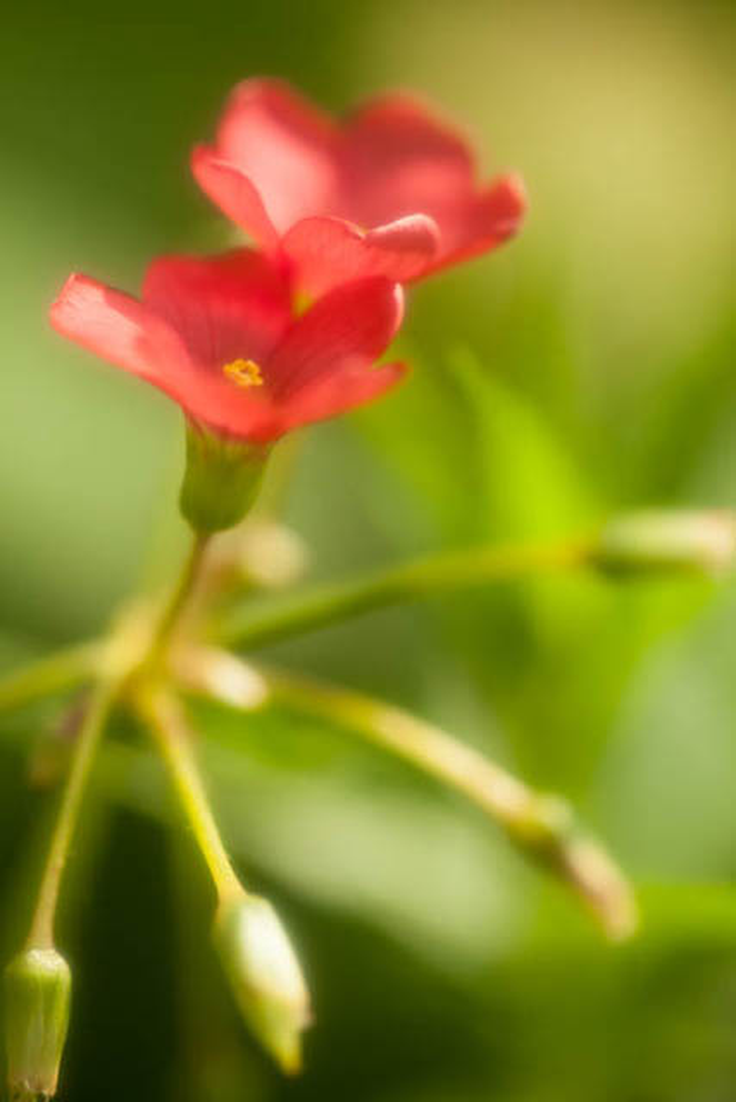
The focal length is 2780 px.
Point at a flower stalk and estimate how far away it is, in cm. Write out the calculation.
Position in the image: (447, 767)
Edge pixels: (188, 653), (633, 897)
Size in pixels = √((633 - 188)² + (897 - 653)²) = 508 px
Real size ≈ 2.9 cm
Distance from the camera = focal length · real size / size in pixels = 2780 · 2.9 / 508 = 15.9 cm
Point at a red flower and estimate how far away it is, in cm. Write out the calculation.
Position in the image: (238, 340)
Edge pixels: (52, 315), (400, 367)
Size in pixels = √((400 - 52)² + (367 - 315)²) = 352 px
Real size ≈ 1.8 cm
Distance from the camera = focal length · real size / size in pixels = 2780 · 1.8 / 352 = 14.2 cm
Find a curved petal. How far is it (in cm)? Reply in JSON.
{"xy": [359, 250], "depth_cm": 13.8}
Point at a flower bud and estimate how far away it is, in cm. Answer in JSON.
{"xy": [264, 975], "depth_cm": 13.3}
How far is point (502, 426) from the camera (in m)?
0.179
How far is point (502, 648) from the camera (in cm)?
18.5
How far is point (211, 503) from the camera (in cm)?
14.5
